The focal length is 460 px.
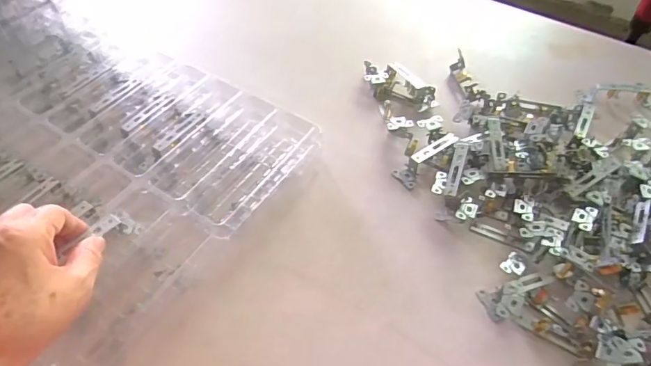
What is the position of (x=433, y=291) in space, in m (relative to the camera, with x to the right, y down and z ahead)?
(0.104, 0.104, 0.442)

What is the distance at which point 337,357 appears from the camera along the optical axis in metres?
0.397

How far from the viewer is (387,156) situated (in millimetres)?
556

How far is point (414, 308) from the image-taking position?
43.1cm

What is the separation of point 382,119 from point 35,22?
1.645 feet

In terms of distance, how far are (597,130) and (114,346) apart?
2.010 ft

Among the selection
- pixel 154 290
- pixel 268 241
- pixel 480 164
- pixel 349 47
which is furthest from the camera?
pixel 349 47

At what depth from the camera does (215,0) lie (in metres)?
0.767

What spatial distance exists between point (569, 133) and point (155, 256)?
502 millimetres

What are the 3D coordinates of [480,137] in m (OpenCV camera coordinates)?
(0.187, -0.055, 0.551)

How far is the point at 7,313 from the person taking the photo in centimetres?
27.9

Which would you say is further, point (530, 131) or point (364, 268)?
point (530, 131)

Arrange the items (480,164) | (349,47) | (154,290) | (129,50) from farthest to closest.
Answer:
(349,47), (129,50), (480,164), (154,290)

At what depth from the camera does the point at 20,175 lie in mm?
475

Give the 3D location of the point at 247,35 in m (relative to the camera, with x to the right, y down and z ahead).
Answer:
(-0.118, -0.225, 0.700)

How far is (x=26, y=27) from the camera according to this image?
24.83 inches

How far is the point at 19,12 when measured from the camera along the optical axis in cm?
61.5

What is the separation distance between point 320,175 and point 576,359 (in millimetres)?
310

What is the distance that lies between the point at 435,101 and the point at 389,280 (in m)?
0.275

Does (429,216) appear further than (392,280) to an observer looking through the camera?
Yes

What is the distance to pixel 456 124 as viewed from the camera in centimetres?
58.1

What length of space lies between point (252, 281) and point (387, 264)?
5.25 inches

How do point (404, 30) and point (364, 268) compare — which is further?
point (404, 30)
